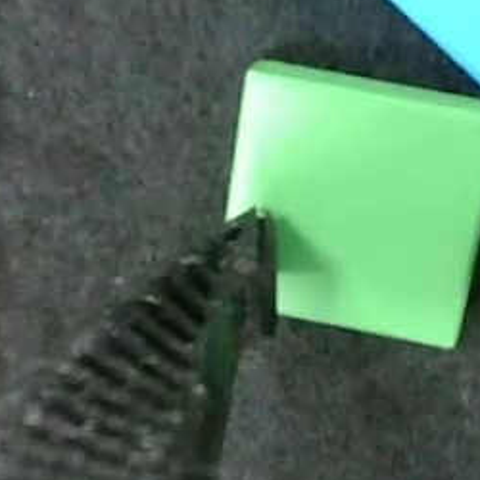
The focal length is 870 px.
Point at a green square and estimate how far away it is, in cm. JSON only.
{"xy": [373, 171], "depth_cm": 11.8}
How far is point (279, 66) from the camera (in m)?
0.117
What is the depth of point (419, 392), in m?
0.135
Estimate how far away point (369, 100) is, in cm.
11.5
